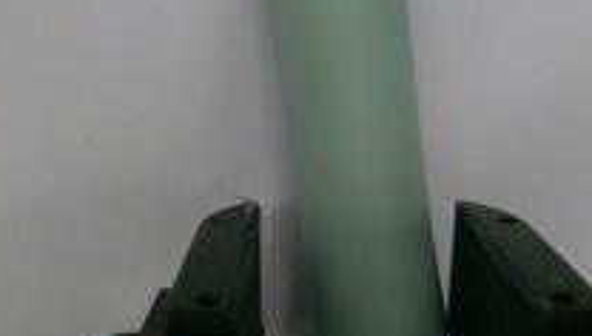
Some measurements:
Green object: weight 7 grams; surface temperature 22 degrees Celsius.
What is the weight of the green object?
7 grams
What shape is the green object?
Long and rod-like, nearly straight
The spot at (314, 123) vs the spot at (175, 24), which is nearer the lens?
The spot at (314, 123).
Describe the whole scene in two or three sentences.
A long, smooth, dull green object runs from the top edge of the photo to the bottom, in front of a plain light grey surface. Two dark gripper fingers come in from the bottom, one on each side of it. Nothing else is clearly in view.
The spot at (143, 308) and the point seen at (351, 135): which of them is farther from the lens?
The spot at (143, 308).
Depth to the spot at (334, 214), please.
9.3 centimetres.
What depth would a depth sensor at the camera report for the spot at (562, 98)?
13.3 centimetres.
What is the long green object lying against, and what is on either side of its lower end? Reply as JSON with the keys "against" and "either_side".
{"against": "plain light grey surface", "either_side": "dark gripper fingers"}
